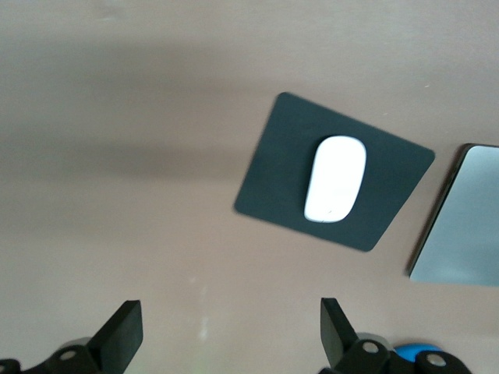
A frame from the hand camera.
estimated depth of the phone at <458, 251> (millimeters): 415
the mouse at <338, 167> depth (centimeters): 34.0
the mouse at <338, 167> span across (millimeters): 61
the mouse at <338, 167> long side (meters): 0.109
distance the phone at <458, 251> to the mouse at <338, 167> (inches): 9.1
